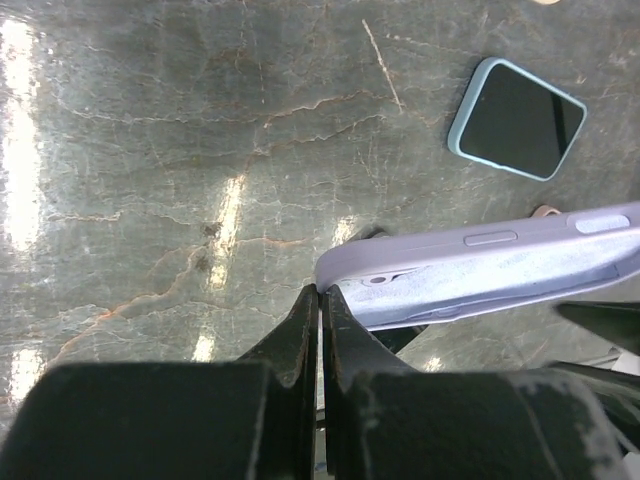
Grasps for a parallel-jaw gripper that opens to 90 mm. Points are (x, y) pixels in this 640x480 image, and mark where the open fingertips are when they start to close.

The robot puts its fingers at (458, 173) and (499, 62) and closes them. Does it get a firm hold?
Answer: No

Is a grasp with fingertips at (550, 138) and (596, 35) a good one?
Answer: No

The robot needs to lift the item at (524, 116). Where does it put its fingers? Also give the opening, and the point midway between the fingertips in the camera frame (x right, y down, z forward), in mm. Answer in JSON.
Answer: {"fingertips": [[495, 174], [541, 72]], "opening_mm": 90, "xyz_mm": [168, -102, 341]}

